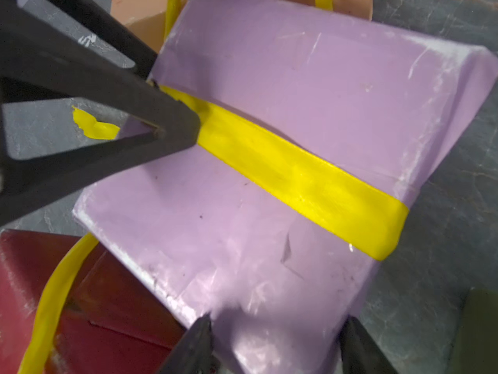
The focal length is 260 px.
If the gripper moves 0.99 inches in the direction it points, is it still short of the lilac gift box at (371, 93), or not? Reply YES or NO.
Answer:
YES
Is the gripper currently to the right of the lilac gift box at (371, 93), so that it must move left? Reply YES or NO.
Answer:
NO
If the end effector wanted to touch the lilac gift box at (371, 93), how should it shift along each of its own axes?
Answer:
right 1.4 inches, then up 2.9 inches, then forward 1.5 inches
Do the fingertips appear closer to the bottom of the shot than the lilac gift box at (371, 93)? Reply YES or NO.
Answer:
YES
